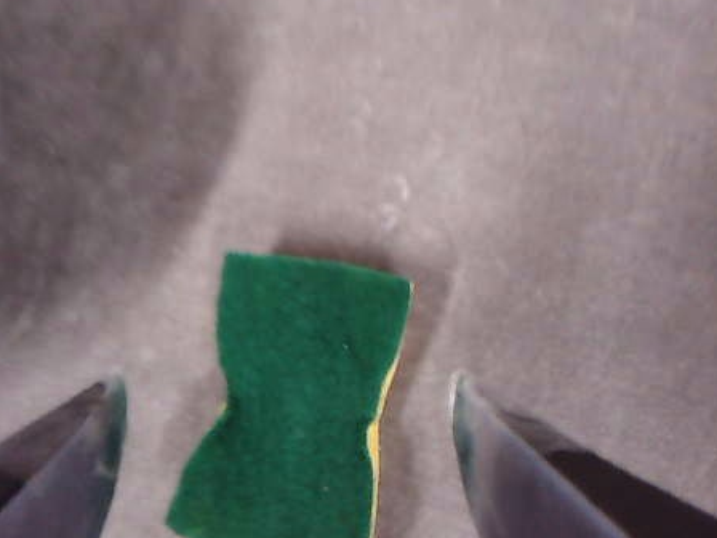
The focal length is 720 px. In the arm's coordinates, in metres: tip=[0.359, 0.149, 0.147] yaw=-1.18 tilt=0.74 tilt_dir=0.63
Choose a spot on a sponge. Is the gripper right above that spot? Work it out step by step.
Sponge: pixel (276, 495)
Where the gripper would land: (359, 445)
Gap right in the image ≈ -0.028 m
Gap up in the image ≈ -0.015 m
Image right, in the arm's axes = (cos(yaw), sin(yaw)) = (cos(-1.18), sin(-1.18)) = (0.381, -0.925)
Image up, in the arm's axes = (-sin(yaw), cos(yaw)) = (0.925, 0.381)
Move = gap right × image right + gap up × image up = -0.028 × (0.381, -0.925) + (-0.015) × (0.925, 0.381) = (-0.025, 0.020) m
Target = tip + move = (0.359, 0.149) + (-0.025, 0.020) = (0.334, 0.169) m
Distance to move = √((-0.025)² + 0.020²) = 0.032 m
Lined up (within 0.02 m)? 0.032 ≥ 0.02, so no
